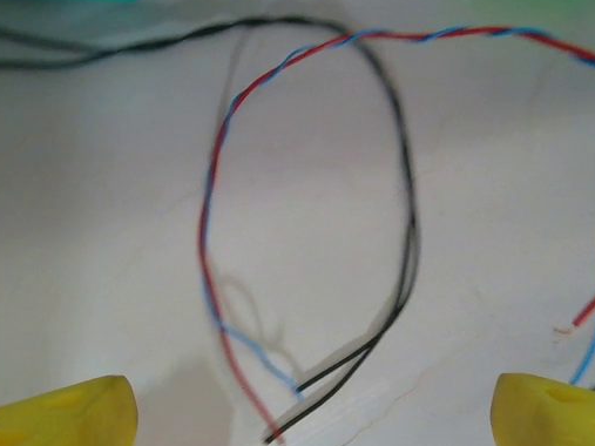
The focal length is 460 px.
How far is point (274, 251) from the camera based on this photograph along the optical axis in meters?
0.31

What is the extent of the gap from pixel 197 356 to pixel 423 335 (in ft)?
0.55

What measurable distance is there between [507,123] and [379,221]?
0.17 m

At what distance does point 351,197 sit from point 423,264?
0.255ft

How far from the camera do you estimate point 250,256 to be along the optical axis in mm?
299

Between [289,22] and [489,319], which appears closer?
[289,22]

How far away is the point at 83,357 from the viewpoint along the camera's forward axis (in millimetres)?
252

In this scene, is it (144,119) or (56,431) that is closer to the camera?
(56,431)

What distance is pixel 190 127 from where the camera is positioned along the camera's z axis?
0.975 ft

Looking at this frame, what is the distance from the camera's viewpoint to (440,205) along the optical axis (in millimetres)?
369

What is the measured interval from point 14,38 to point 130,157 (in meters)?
0.09

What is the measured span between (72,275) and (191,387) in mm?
94

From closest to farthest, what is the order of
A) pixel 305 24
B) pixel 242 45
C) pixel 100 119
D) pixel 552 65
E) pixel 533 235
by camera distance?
pixel 100 119 < pixel 242 45 < pixel 305 24 < pixel 533 235 < pixel 552 65

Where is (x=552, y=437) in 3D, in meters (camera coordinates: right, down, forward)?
(0.041, 0.034, 0.072)

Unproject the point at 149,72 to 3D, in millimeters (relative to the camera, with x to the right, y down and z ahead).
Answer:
(-93, -95, 292)

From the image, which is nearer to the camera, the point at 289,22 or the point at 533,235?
the point at 289,22

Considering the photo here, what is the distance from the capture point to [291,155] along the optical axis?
0.32 meters

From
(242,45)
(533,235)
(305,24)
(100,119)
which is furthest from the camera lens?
(533,235)

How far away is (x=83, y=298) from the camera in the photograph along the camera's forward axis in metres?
0.26

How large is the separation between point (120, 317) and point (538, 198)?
36.4 cm

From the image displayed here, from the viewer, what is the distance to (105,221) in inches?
10.52

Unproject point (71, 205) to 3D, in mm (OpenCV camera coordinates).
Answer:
(-128, -10, 261)

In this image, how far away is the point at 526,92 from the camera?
0.43 m
